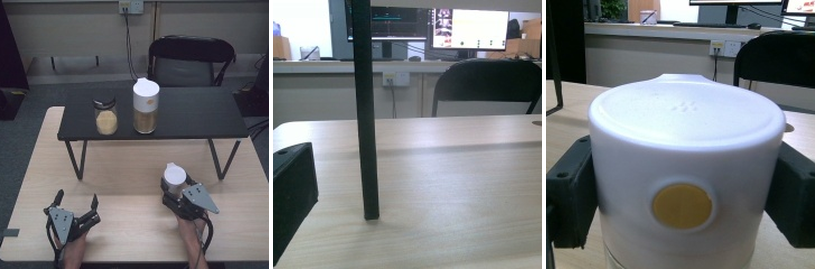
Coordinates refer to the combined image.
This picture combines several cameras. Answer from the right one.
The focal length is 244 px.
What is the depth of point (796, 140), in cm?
34.4
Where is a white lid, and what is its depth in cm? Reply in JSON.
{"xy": [686, 146], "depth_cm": 5.7}
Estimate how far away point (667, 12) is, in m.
4.25
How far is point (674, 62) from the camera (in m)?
1.52
